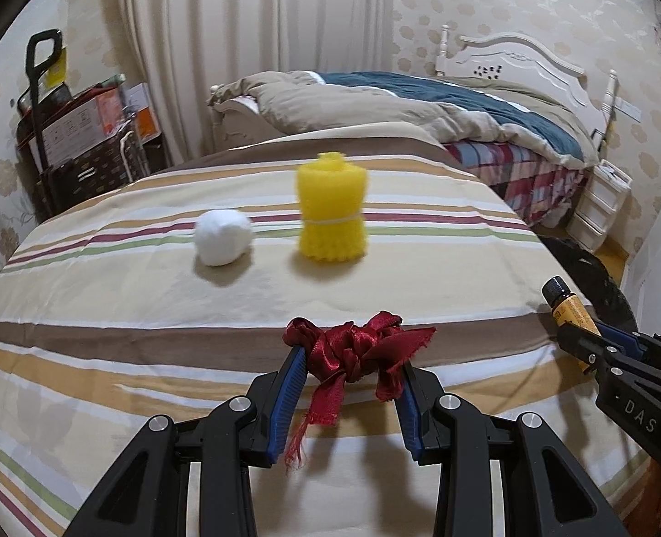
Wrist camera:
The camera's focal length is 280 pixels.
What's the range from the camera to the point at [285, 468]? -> I'd say 10.4cm.
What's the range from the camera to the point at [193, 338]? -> I'd say 15.7cm.
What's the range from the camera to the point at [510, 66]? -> I'd say 140.0cm.
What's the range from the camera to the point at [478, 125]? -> I'd say 47.8cm.
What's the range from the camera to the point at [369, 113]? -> I'd say 43.2cm.
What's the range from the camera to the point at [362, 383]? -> I'd say 13.7cm.
